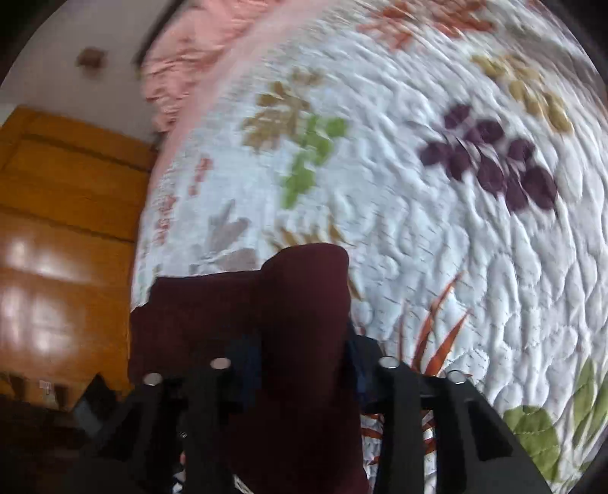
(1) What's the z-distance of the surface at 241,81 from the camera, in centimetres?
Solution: 35.6 centimetres
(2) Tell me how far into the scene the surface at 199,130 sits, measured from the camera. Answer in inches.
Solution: 17.6 inches
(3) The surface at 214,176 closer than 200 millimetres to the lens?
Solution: no
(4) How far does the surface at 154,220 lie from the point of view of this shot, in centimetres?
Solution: 55.2 centimetres
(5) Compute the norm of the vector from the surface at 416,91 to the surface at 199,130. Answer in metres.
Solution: 0.495 metres
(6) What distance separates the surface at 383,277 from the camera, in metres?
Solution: 0.126 metres
